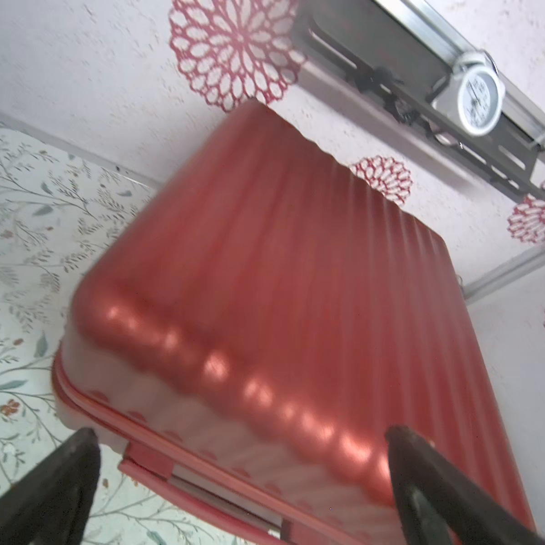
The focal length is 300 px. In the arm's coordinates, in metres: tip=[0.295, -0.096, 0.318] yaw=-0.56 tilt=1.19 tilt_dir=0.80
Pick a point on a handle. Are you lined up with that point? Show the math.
Handle: at (216, 521)
Going straight down, the gripper lands at: (111, 503)
Gap right in the image ≈ 0.095 m
Gap up in the image ≈ -0.014 m
Image right, in the arm's axes = (cos(yaw), sin(yaw)) = (cos(-0.56), sin(-0.56)) = (0.847, -0.531)
Image up, in the arm's axes = (-sin(yaw), cos(yaw)) = (0.531, 0.847)
Move = gap right × image right + gap up × image up = 0.095 × (0.847, -0.531) + (-0.014) × (0.531, 0.847) = (0.073, -0.062) m
Target = tip + move = (0.295, -0.096) + (0.073, -0.062) = (0.368, -0.158) m
Length of the move = √(0.073² + (-0.062)²) = 0.096 m
Lined up (within 0.02 m)? 0.096 ≥ 0.02, so no
